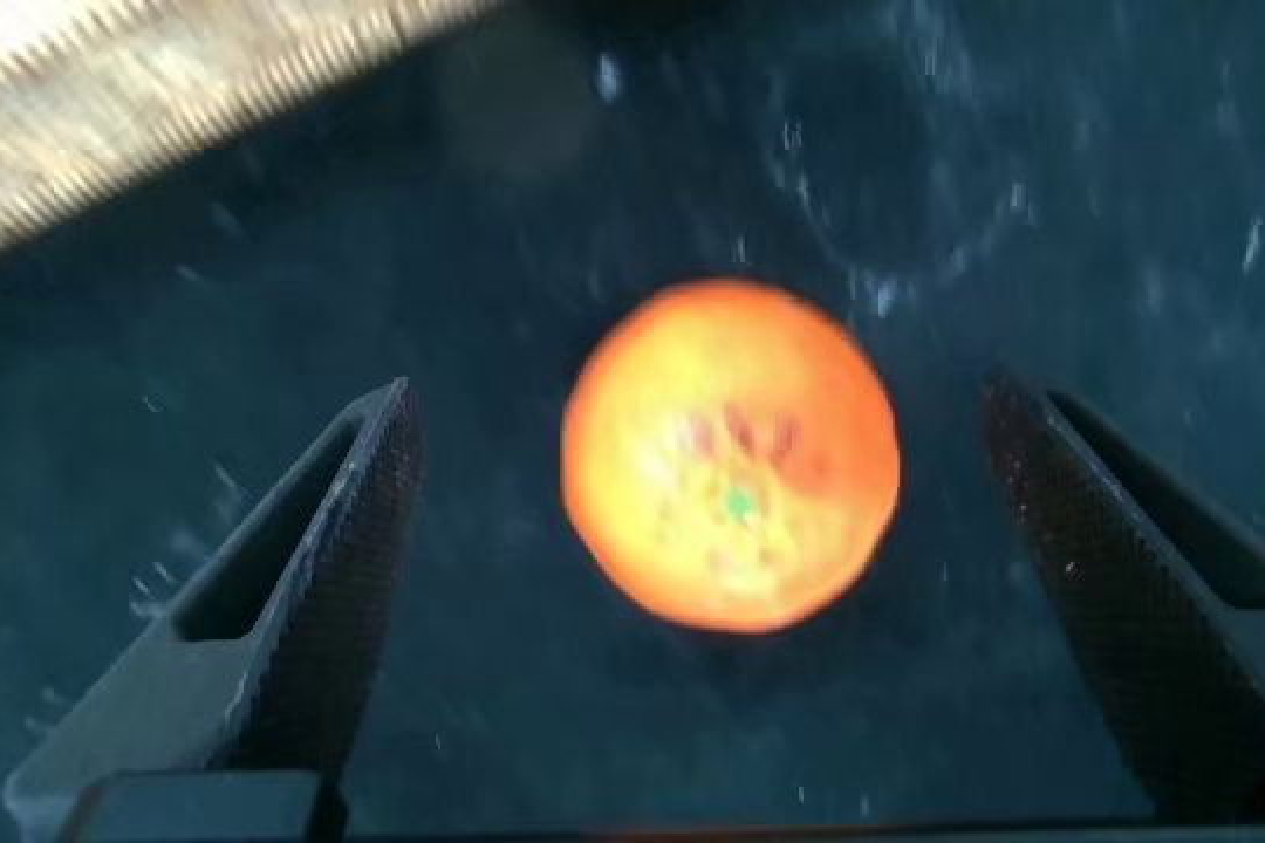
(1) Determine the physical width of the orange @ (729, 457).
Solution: 6.7 centimetres
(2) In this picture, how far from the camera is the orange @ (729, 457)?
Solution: 13.5 centimetres
